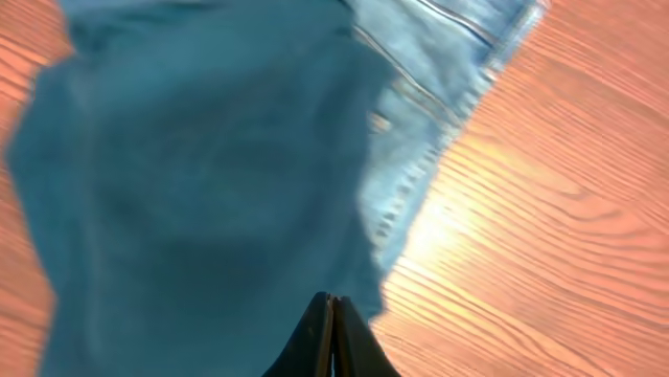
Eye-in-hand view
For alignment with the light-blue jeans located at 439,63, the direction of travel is right.
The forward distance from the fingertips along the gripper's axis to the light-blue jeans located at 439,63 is 0.18 metres.
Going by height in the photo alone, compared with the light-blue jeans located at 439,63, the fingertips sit lower.
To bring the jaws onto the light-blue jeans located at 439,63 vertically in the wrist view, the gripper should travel 0.05 metres up.
